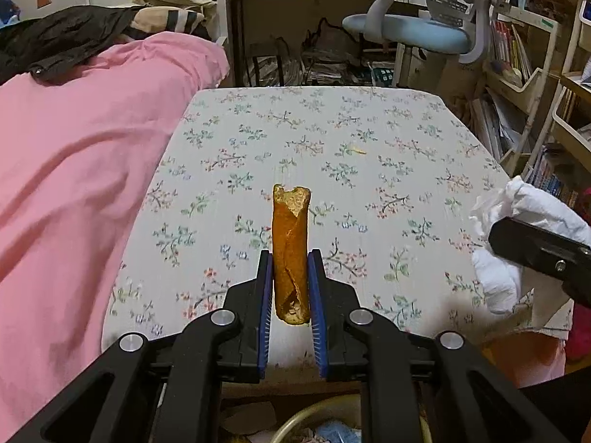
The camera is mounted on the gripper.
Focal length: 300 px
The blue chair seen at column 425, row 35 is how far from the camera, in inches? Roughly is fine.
27 inches
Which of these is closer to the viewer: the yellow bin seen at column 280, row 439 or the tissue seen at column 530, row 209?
the tissue
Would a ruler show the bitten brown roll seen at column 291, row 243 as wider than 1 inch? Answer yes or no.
no
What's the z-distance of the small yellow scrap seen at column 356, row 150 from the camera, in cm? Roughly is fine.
41 centimeters
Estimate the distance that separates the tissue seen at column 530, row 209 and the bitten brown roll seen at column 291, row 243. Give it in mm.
110 millimeters
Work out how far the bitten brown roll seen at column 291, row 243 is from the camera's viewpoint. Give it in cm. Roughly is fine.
12 centimeters
